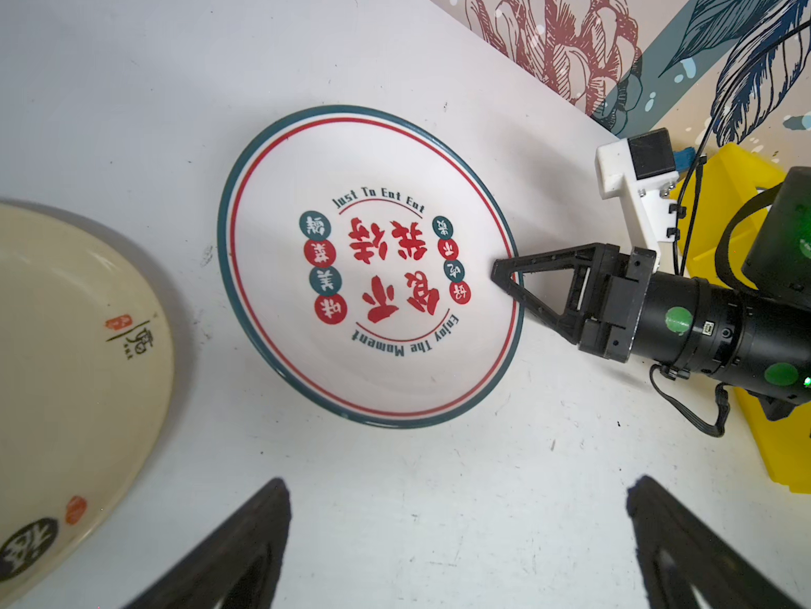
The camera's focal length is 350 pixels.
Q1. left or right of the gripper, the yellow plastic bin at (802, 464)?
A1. right

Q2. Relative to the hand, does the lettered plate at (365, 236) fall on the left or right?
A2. left

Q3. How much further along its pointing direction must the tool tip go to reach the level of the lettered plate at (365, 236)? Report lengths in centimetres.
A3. 16.5

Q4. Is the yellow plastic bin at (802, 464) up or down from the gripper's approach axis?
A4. down

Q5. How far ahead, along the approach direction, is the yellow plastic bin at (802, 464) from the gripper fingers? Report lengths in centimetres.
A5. 16.9

